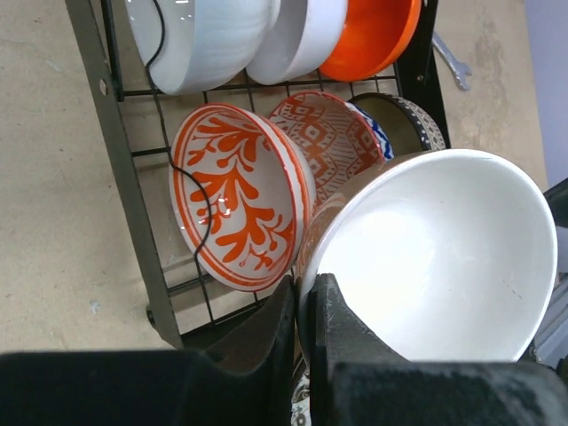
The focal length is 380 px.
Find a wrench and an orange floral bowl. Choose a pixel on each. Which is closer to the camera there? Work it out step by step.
Wrench: pixel (461, 70), depth ~ 50.2 cm
Orange floral bowl: pixel (236, 153), depth ~ 26.5 cm
Comparison: 26.5 < 50.2
Answer: orange floral bowl
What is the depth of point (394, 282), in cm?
18.3
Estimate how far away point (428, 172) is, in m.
0.151
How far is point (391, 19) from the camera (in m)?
0.286
